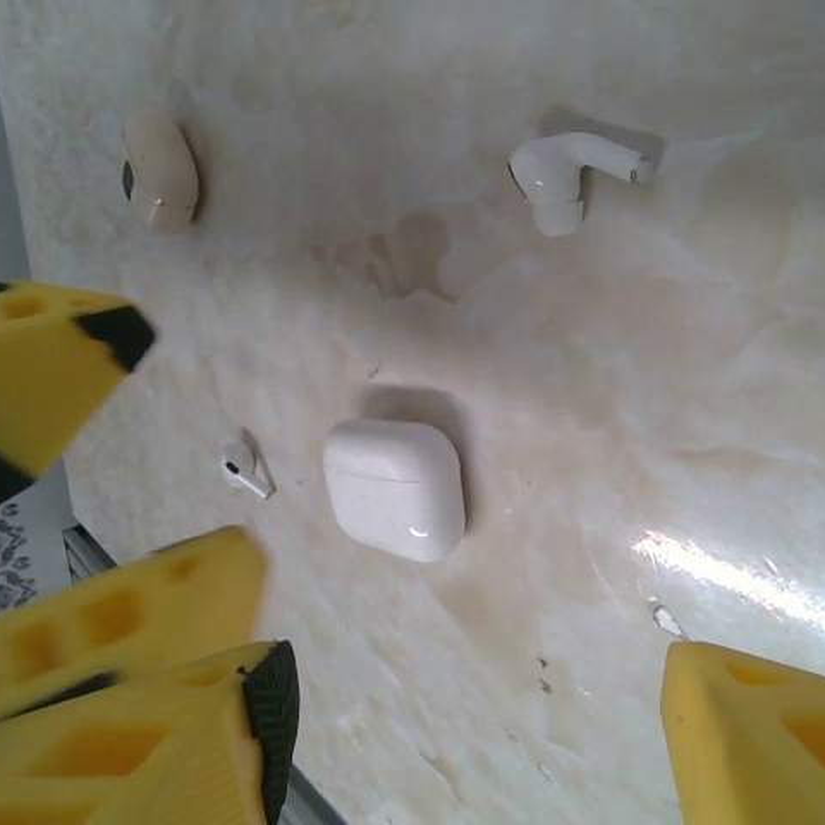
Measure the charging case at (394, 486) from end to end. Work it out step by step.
Actual size ≈ 4.3 cm
Endpoints: (394, 421), (394, 554)
Size in pixels = 554 - 421 = 133 px
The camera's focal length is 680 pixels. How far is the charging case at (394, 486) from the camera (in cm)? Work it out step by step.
Distance = focal length × actual size / size in pixels = 680 × 4.3 / 133 = 22.0 cm
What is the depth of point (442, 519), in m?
0.209
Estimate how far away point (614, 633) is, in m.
0.181
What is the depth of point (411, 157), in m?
0.200
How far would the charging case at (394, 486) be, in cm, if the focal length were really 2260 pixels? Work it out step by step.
Distance = focal length × actual size / size in pixels = 2260 × 4.3 / 133 = 73.1 cm
